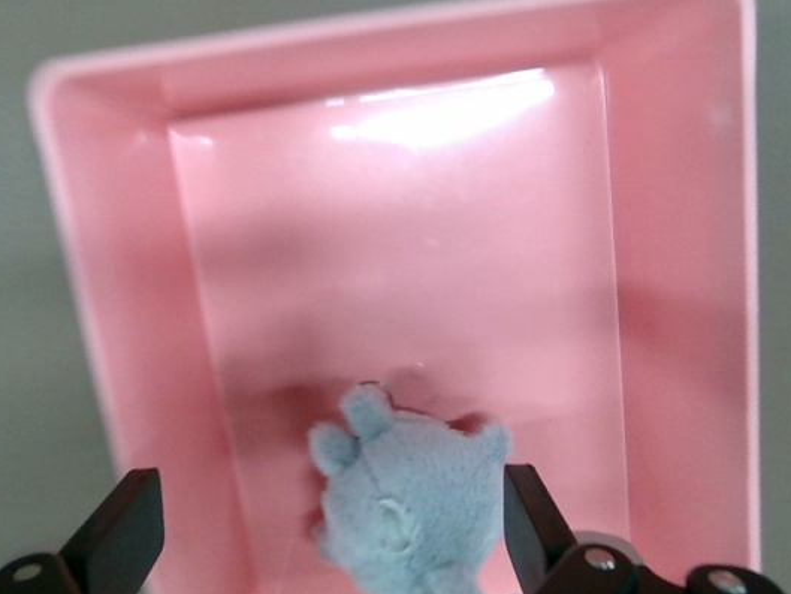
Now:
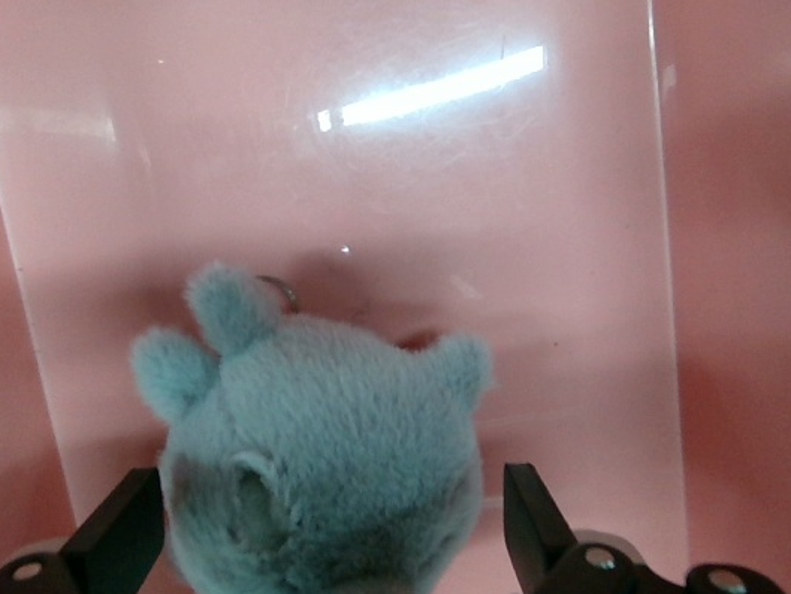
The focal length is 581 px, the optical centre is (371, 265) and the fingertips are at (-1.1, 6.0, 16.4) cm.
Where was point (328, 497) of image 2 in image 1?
[431, 523]
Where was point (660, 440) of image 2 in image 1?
[614, 480]
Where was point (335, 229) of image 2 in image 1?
[415, 352]
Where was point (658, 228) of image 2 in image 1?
[614, 350]
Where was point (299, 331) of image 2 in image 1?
[406, 426]
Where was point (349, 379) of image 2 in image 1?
[438, 457]
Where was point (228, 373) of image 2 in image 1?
[367, 451]
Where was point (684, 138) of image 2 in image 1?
[626, 288]
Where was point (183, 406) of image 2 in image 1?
[340, 468]
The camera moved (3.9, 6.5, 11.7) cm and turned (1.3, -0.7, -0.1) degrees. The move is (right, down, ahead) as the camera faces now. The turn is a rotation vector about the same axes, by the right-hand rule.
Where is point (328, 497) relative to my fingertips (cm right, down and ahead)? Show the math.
Same point in image 1: (431, 523)
Lens distortion: small
Without the rotation = (431, 523) rotated by (-1.3, 0.7, 0.1) degrees = (438, 539)
Parallax in x = 438 − 328 = 110 px
Pixels from centre = 438 − 371 = 67 px
Depth = (focal length × move right − pixels from centre × move ahead) ÷ parallax = (581 × 3.9 − 67 × 11.7) ÷ 110 = (2265.9 − 783.9) ÷ 110 = 1482 ÷ 110 = 13.5 cm
Right of the camera = (x − centre x) × depth ÷ focal length = (328 − 371) × 13.5 ÷ 581 = -1.0 cm
Down from the camera = (y − centre y) × depth ÷ focal length = (497 − 265) × 13.5 ÷ 581 = 5.4 cm
From the fingertips = (right, down, depth) − fingertips = (-1.0, 5.4, 13.5) − (-1.1, 6.0, 16.4) = (0.1, -0.6, -2.9) cm
Between the fingers? maybe
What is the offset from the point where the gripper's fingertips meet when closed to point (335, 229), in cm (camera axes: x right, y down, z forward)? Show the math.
Same point in image 1: (415, 352)
Lens distortion: small
Without the rotation = (415, 352) rotated by (-1.3, 0.7, 0.1) degrees = (422, 366)
Parallax in y = 366 − 229 = 137 px
Pixels from centre = 366 − 265 = 101 px
Depth = (focal length × move down − pixels from centre × move ahead) ÷ parallax = (581 × 6.5 − 101 × 11.7) ÷ 137 = (3776.5 − 1181.7) ÷ 137 = 2594.8 ÷ 137 = 18.9 cm
Right of the camera = (x − centre x) × depth ÷ focal length = (335 − 371) × 18.9 ÷ 581 = -1.2 cm
Down from the camera = (y − centre y) × depth ÷ focal length = (229 − 265) × 18.9 ÷ 581 = -1.2 cm
From the fingertips = (right, down, depth) − fingertips = (-1.2, -1.2, 18.9) − (-1.1, 6.0, 16.4) = (-0.1, -7.2, 2.5) cm
Between the fingers? no
